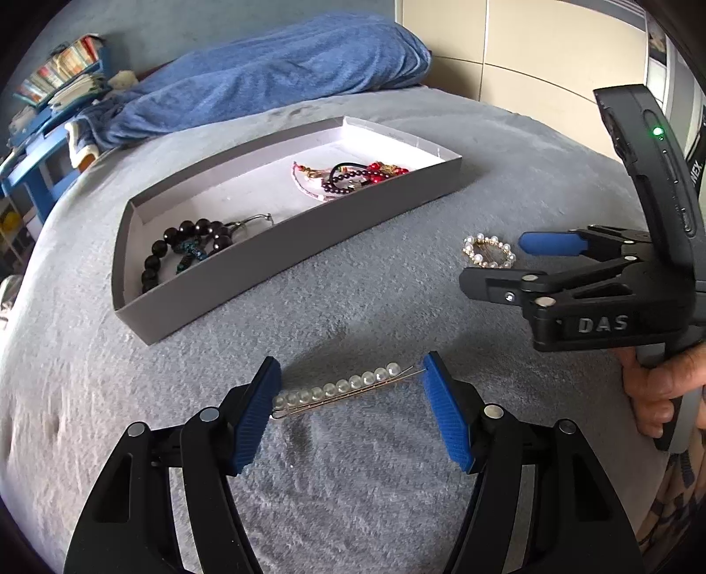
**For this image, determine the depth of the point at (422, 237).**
It's 190 millimeters away.

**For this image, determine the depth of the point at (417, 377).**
It's 119 millimeters away.

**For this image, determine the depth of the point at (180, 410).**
It's 108 millimeters away.

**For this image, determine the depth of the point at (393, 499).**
It's 84 millimeters away.

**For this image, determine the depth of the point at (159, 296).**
It's 119 millimeters away.

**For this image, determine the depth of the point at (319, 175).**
It's 251 millimeters away.

